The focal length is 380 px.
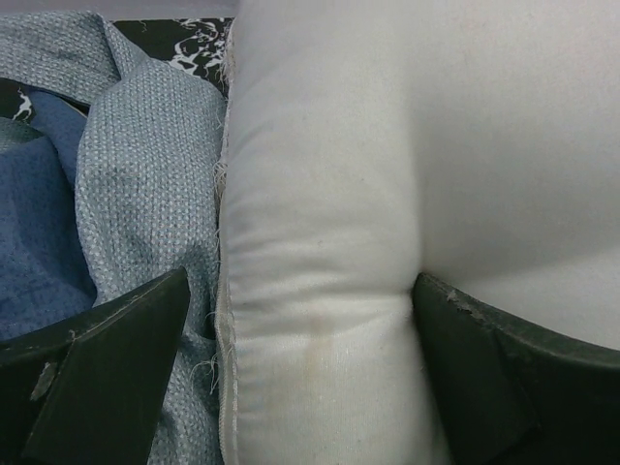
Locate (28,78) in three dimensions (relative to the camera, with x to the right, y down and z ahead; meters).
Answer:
(-0.136, -0.077, 0.185)

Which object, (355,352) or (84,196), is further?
(84,196)

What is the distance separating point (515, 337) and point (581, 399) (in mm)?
19

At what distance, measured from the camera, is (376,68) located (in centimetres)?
12.9

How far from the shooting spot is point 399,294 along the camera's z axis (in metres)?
0.126

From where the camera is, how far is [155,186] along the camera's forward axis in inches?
5.67

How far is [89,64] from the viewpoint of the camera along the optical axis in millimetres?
203

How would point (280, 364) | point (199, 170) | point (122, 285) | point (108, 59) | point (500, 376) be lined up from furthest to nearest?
1. point (108, 59)
2. point (199, 170)
3. point (122, 285)
4. point (280, 364)
5. point (500, 376)

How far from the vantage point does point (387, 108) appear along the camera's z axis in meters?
0.127

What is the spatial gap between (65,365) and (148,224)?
0.070 meters

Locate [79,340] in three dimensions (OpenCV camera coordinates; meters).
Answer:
(-0.049, 0.023, 0.082)

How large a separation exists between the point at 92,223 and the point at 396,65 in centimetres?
12.0

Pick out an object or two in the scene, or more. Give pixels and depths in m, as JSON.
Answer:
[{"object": "pillowcase", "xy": [136, 165], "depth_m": 0.145}]

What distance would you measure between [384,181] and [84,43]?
182 millimetres

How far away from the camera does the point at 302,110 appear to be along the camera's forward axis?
0.127 metres

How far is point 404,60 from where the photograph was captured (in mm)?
129

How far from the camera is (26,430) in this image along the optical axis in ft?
0.218

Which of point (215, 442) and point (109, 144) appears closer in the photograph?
point (215, 442)
